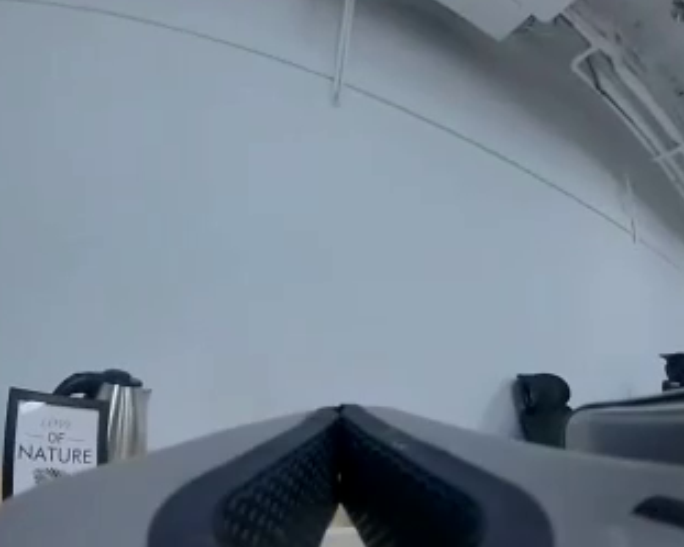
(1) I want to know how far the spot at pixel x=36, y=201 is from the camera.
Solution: about 71.2 centimetres
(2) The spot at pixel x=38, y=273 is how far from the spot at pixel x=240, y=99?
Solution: about 83.2 centimetres
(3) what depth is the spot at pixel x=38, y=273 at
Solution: about 69.9 centimetres
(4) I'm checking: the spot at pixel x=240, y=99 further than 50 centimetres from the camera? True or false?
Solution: true
